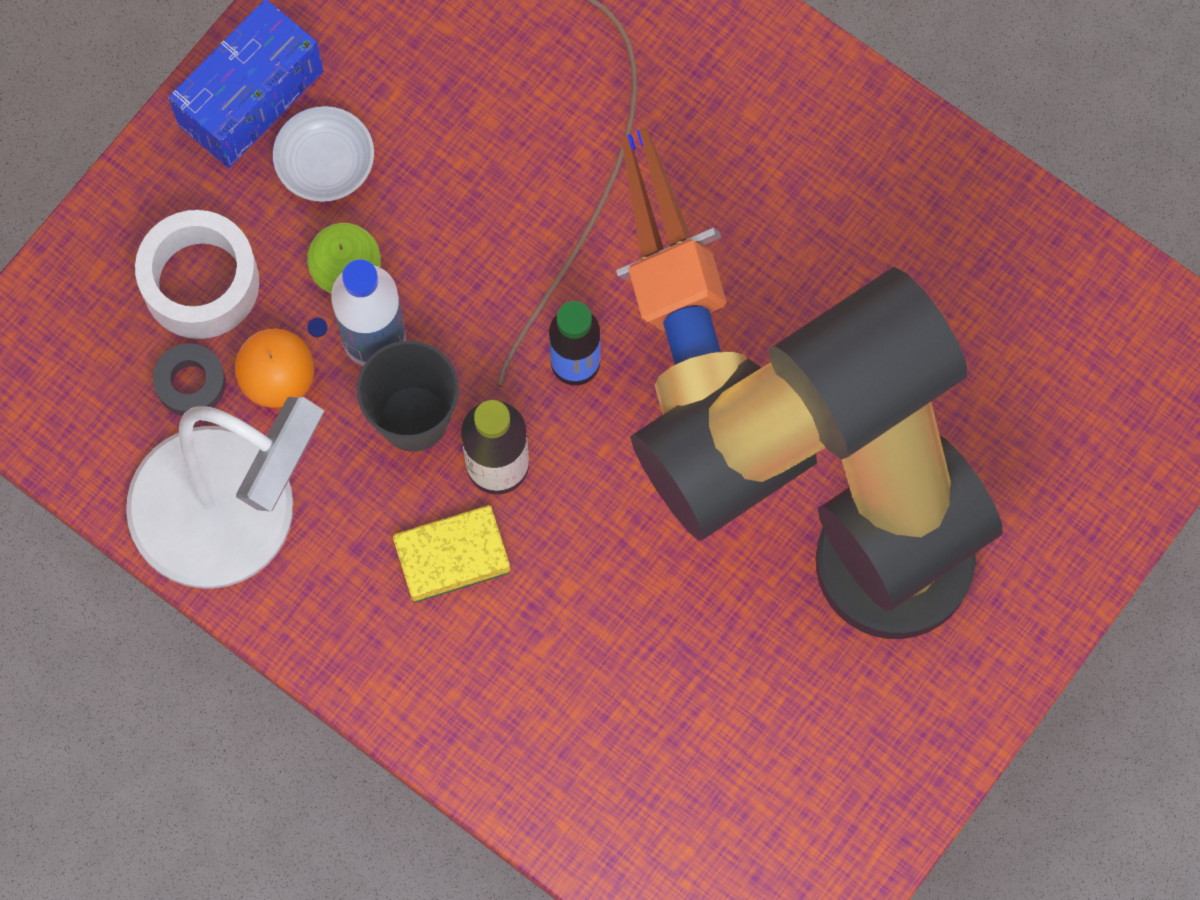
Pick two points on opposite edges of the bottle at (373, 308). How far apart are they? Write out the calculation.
Physical size ≈ 5.6 cm
Opposite edges: (336, 318), (399, 302)
Size in the image = √((399 − 336)² + (318 − 302)²) = 65 px
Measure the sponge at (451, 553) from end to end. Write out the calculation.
Physical size ≈ 8.9 cm
Opposite edges: (403, 569), (500, 538)
Size in the image = √((500 − 403)² + (569 − 538)²) = 102 px
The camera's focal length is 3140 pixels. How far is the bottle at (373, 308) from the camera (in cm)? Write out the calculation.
Distance from the camera = focal length × physical size / size in the image = 3140 × 5.6 / 65 = 270.5 cm
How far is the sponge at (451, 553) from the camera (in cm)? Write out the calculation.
Distance from the camera = focal length × physical size / size in the image = 3140 × 8.9 / 102 = 274.0 cm
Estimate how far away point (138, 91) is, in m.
3.60
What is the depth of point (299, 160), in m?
2.87
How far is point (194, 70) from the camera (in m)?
2.82
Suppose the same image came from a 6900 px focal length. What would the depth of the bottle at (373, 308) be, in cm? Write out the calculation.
Distance from the camera = focal length × physical size / size in the image = 6900 × 5.6 / 65 = 594.5 cm
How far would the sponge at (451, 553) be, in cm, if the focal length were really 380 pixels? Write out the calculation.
Distance from the camera = focal length × physical size / size in the image = 380 × 8.9 / 102 = 33.2 cm
